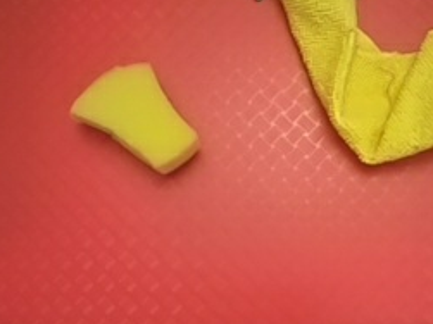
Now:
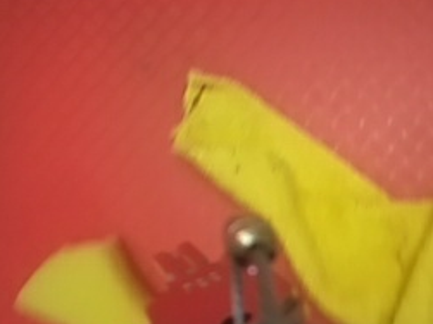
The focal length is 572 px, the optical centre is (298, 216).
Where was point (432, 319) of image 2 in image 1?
[415, 125]
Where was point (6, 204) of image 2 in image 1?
[56, 52]
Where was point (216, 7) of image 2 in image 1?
out of view
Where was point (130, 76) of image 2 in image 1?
out of view
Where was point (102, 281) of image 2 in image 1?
[150, 91]
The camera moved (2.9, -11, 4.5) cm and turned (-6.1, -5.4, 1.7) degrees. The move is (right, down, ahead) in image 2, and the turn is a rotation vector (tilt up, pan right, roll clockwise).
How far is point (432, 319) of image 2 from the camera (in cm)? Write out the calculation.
In image 1: (415, 125)
Lens distortion: small
Corrected for the turn = (415, 125) rotated by (6.1, 5.4, -1.7) degrees = (472, 54)
Disparity in y = 54 - 319 = -265 px
Pixels from centre = 54 - 216 = -162 px
Depth = (focal length × move down - pixels from centre × move ahead) / disparity = (572 × (-11) - (-162) × 4.5) / (-265) = (-6292 - (-729)) / (-265) = -5563 / (-265) = 21.0 cm
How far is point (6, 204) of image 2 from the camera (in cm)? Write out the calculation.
In image 1: (56, 52)
Lens distortion: too large to triangulate
Depth ≈ 25.5 cm
